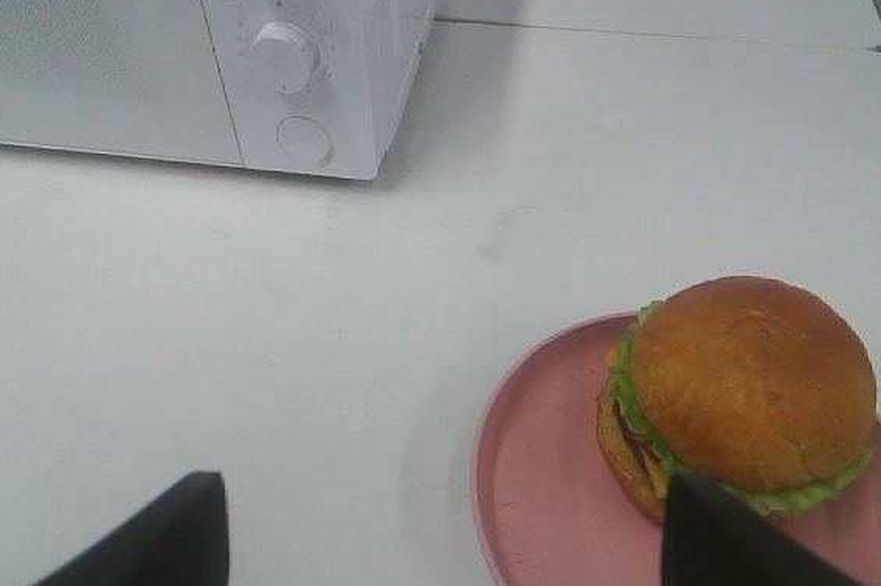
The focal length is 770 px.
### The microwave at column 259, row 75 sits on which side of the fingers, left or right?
left

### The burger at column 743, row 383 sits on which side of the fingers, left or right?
right

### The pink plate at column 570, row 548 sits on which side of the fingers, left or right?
right

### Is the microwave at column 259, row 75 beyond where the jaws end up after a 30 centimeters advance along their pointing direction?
yes

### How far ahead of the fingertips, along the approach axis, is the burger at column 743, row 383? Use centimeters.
17.7 centimeters

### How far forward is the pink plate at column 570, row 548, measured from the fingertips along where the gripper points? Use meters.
0.199 meters

